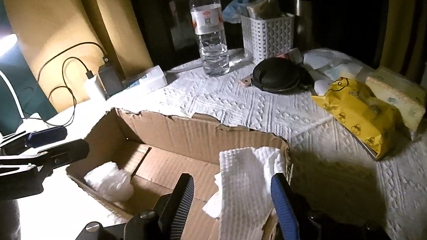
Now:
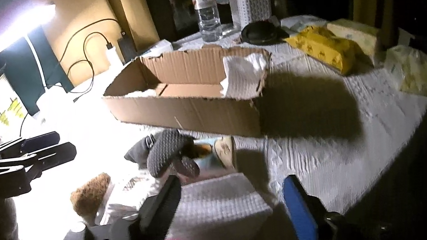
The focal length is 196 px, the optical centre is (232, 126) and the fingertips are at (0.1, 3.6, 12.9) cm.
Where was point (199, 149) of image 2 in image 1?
out of view
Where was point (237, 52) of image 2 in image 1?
[242, 135]
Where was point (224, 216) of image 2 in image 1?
out of view
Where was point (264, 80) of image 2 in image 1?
[275, 225]
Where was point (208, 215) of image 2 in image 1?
out of view
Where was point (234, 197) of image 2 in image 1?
out of view
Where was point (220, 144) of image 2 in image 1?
out of view
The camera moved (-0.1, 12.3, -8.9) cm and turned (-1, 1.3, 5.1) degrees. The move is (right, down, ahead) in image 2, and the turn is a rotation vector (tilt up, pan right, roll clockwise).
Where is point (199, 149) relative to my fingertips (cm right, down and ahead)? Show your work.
In image 1: out of view, so can't triangulate
Depth by eye ~ 21.7 cm
Right of the camera = (x - centre x) * depth / focal length = (199 - 232) * 21.7 / 196 = -3.7 cm
Down from the camera = (y - centre y) * depth / focal length = (149 - 126) * 21.7 / 196 = 2.5 cm
Offset = (right, down, depth) - fingertips = (-3.7, 2.5, 21.7) - (0.1, 3.6, 12.9) = (-3.8, -1.1, 8.8) cm
Between the fingers? no
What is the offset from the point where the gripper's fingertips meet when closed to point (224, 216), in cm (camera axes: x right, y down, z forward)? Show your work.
In image 1: out of view, so can't triangulate
Depth by eye ~ 14.6 cm
Right of the camera ~ -0.7 cm
Down from the camera ~ 7.2 cm
Offset = (right, down, depth) - fingertips = (-0.7, 7.2, 14.6) - (0.1, 3.6, 12.9) = (-0.8, 3.6, 1.7) cm
Between the fingers? no
